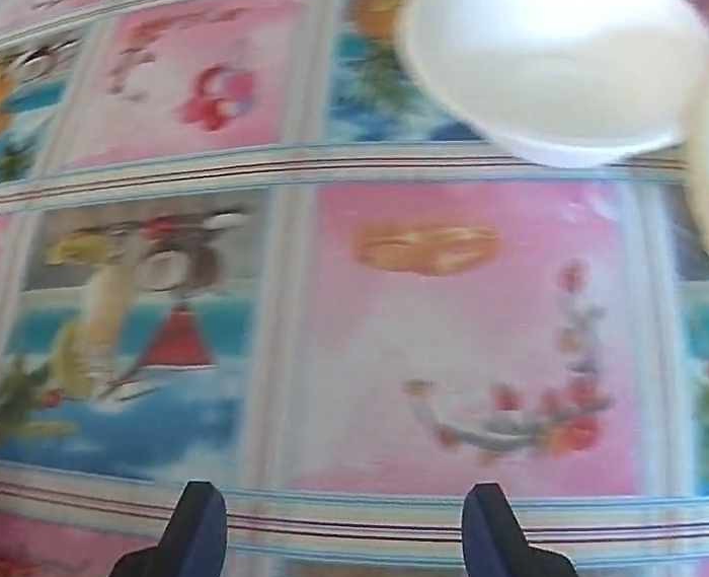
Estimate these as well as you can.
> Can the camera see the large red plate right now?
no
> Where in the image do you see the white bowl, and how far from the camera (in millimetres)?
<553, 56>, 269 mm
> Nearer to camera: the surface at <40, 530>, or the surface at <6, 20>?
the surface at <40, 530>
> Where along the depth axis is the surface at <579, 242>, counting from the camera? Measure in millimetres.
approx. 229 mm
